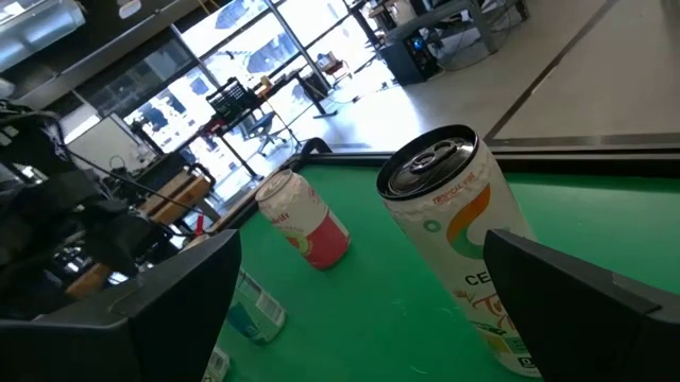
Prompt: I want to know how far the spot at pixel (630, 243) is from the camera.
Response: 0.25 m

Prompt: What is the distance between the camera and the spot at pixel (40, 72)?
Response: 3.43 m

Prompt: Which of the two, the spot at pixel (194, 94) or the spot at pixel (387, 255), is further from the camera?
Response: The spot at pixel (194, 94)

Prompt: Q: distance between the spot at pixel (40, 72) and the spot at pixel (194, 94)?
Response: 1.44 m

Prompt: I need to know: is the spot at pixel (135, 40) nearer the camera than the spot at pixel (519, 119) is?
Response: No

